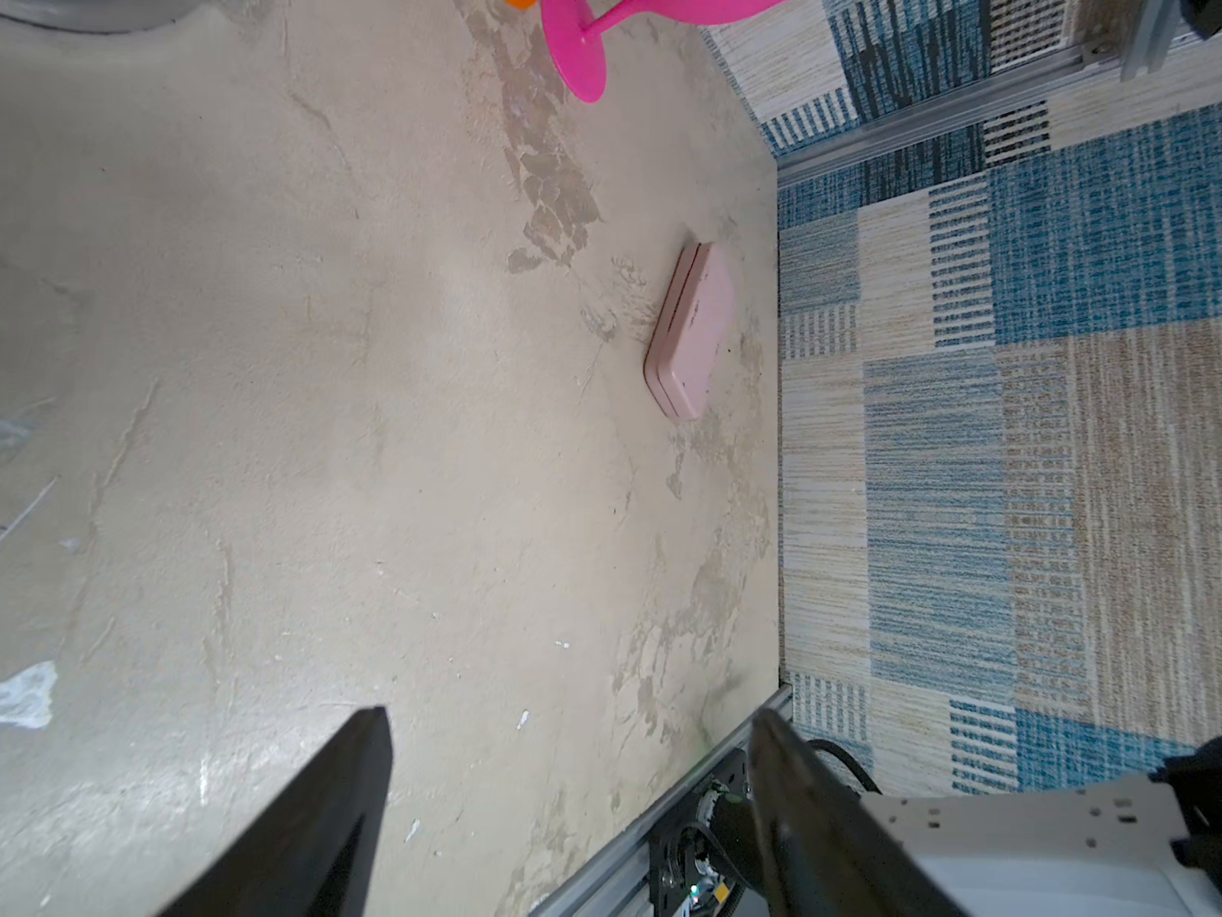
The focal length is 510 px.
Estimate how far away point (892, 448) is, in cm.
68.9
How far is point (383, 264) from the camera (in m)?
0.24
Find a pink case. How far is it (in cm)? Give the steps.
Location: (699, 307)
Edge pixels: (665, 414), (717, 248)
Span in pixels = √((717 − 665)² + (414 − 248)²) = 174 px
Physical span ≈ 16.2 cm
Distance = focal length × physical span ÷ span in pixels = 510 × 16.2 ÷ 174 = 47.5 cm
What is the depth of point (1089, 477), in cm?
56.8
